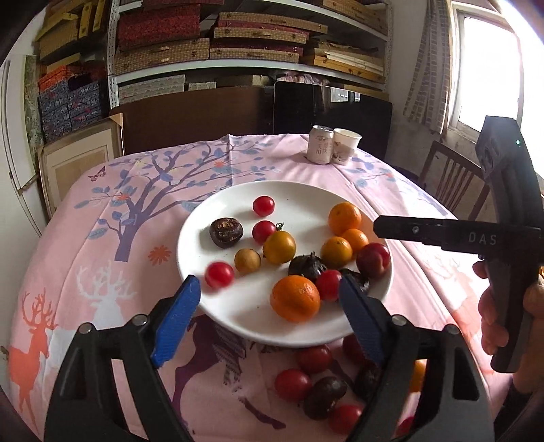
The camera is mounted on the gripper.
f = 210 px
- Are the camera and the tabletop at pixel (101, 238) separated by more than 10cm? (Y/N)
= Y
- Compute the depth of the blurred red tomato at pixel (219, 274) in camera coordinates. Give it in cm.
= 19.3
- Please tell me the depth of the white plate at pixel (237, 316) as seen from the camera. Give it in cm.
= 17.8
